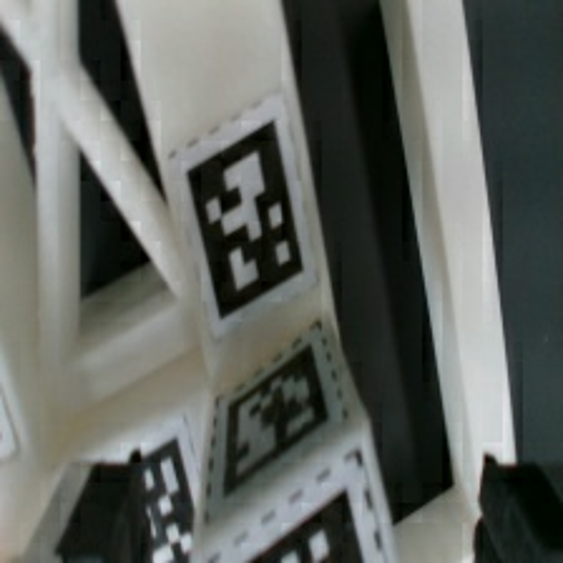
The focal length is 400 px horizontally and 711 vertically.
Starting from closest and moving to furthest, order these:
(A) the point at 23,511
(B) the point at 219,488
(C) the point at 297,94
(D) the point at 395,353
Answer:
(B) the point at 219,488 < (A) the point at 23,511 < (C) the point at 297,94 < (D) the point at 395,353

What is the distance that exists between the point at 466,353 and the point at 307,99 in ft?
0.310

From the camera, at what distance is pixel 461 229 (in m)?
0.165

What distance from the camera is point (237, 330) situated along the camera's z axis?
0.089 meters

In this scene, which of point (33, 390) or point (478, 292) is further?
point (478, 292)

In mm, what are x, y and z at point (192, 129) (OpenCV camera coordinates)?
(-19, -17, 83)

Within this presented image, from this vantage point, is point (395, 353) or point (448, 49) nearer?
point (448, 49)

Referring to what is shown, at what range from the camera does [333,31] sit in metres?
0.176

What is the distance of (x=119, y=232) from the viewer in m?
0.180

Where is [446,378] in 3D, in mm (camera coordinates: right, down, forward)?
(81, 29, 200)

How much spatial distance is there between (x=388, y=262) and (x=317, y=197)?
0.133 feet

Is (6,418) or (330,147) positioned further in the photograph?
(330,147)

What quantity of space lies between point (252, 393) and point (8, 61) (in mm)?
148

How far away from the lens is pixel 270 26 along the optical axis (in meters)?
0.081

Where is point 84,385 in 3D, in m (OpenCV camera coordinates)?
(-0.049, 0.015, 0.097)

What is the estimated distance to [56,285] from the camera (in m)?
0.094

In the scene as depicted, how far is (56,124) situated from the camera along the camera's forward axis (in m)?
0.090

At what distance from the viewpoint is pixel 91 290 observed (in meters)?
0.182

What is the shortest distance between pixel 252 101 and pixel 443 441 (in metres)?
0.178

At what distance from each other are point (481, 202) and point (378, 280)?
52 mm

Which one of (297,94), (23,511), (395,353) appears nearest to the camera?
(23,511)

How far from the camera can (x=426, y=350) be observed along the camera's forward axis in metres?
0.207

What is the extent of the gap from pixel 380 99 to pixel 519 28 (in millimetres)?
67
